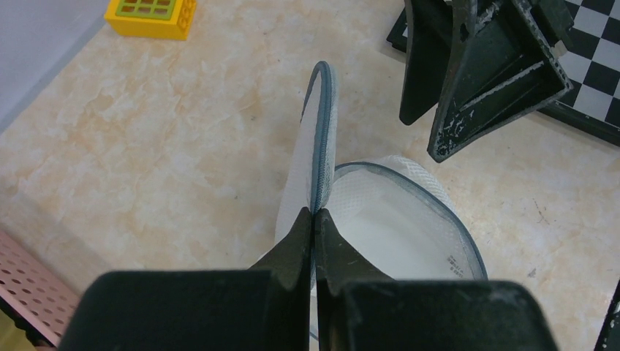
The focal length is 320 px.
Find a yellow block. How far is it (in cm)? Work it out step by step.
Location: (171, 28)
Endpoints: (106, 20), (191, 20)
Size in pixels = 191 - 106 = 85 px
Real size ~ 10.5 cm
Depth = focal length * real size / size in pixels = 320 * 10.5 / 85 = 39.5 cm
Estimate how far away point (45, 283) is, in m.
0.320
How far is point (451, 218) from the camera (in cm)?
27.2
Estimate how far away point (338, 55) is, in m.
0.414
